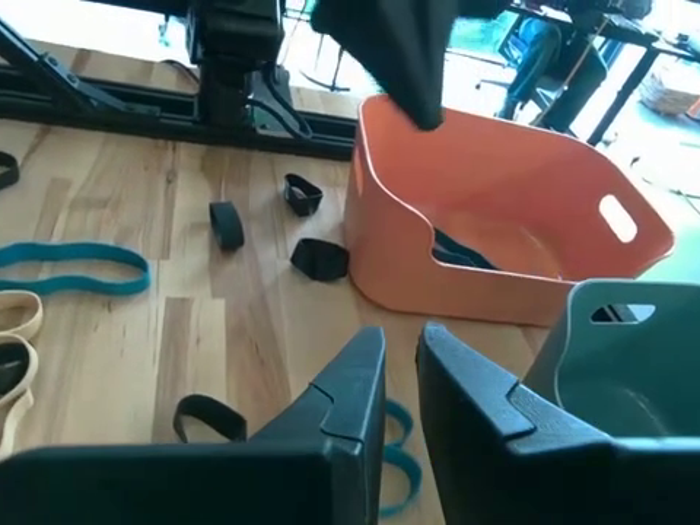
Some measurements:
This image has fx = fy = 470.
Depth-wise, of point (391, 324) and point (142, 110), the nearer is point (391, 324).
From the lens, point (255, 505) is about 1.4in away.
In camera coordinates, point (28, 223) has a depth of 14.8in.
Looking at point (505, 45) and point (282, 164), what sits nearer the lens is point (282, 164).
